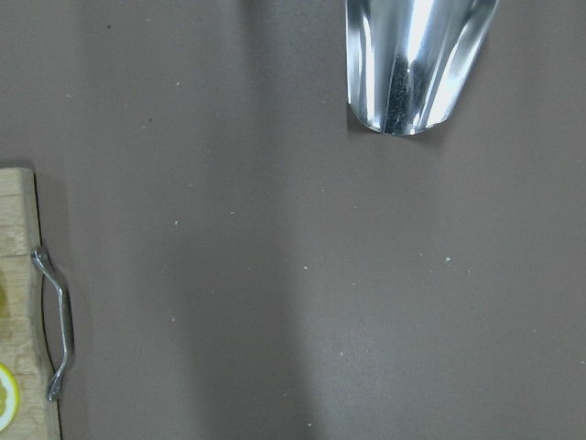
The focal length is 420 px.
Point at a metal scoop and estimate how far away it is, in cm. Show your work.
Location: (416, 64)
Edges: (347, 67), (472, 67)
Size in pixels = 472 - 347 = 125 px
Physical size ≈ 8.1 cm
Depth = focal length * physical size / size in pixels = 420 * 8.1 / 125 = 27.2 cm
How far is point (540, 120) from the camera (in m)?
0.298
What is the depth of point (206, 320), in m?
0.322
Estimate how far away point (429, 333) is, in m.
0.310
